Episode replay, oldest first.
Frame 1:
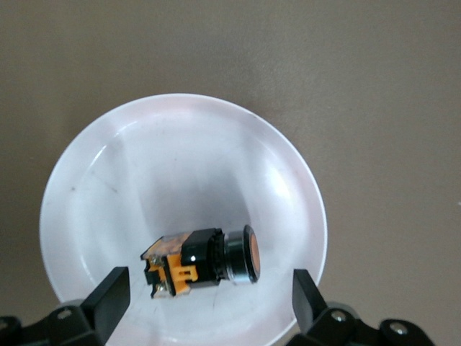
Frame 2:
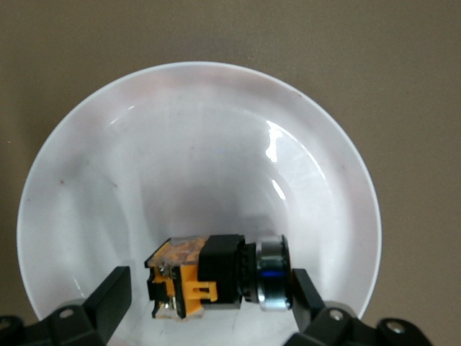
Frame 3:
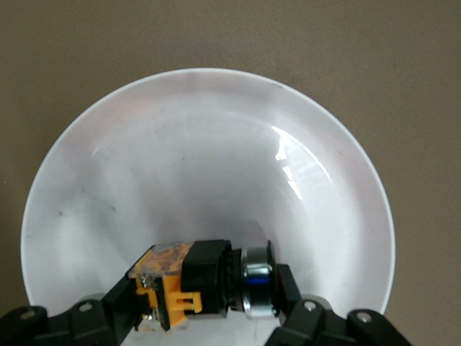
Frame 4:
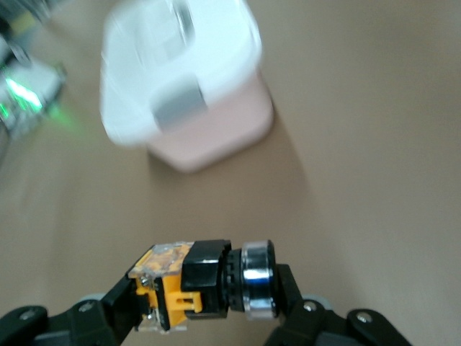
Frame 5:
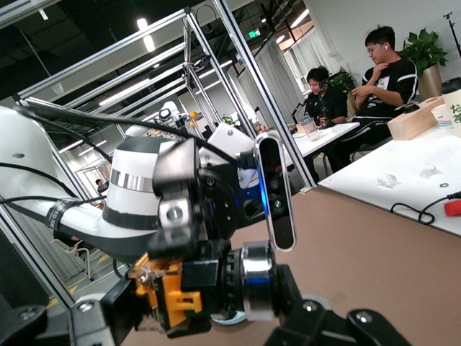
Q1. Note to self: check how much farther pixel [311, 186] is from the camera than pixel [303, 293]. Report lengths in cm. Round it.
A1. approx. 61 centimetres

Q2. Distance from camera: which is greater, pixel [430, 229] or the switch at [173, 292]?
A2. pixel [430, 229]

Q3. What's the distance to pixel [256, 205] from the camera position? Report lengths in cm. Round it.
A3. approx. 21 centimetres

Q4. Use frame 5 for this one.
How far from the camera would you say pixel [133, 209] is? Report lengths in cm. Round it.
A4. approx. 25 centimetres

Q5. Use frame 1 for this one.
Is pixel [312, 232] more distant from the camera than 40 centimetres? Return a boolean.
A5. false

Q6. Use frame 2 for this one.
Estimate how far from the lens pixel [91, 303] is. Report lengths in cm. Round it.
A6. approx. 12 centimetres

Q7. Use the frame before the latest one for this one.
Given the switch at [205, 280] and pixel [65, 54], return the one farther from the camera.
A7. pixel [65, 54]

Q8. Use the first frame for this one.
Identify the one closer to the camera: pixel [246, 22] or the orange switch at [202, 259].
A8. the orange switch at [202, 259]

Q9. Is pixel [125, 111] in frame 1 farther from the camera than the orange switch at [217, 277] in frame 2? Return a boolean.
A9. true

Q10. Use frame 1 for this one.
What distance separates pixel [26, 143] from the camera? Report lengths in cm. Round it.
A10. approx. 20 centimetres

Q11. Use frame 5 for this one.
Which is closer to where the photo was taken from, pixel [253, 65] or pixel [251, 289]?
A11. pixel [251, 289]

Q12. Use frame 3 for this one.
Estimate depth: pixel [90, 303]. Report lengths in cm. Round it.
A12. approx. 11 centimetres

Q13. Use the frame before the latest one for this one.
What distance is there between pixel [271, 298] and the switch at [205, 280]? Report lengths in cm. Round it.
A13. approx. 3 centimetres

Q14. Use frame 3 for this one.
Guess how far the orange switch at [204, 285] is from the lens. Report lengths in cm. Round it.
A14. approx. 12 centimetres

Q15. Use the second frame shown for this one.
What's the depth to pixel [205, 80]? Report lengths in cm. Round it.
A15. approx. 14 centimetres

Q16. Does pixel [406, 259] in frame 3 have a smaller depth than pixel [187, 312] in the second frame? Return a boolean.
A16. false

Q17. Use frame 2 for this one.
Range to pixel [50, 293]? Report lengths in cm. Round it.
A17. approx. 15 centimetres

